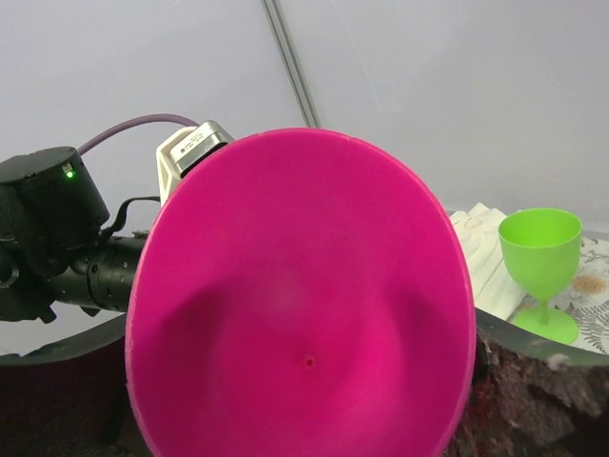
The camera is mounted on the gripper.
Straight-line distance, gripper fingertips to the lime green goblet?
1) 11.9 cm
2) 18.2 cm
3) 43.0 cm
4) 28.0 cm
3)
